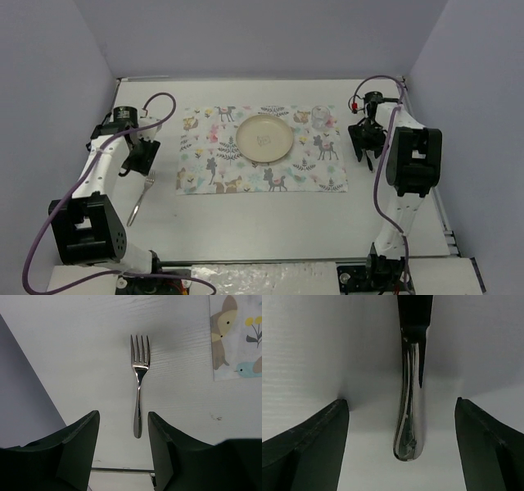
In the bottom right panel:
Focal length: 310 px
The Euclidean distance from the gripper fingertips to the knife @ (415,334) is 43 millimetres.
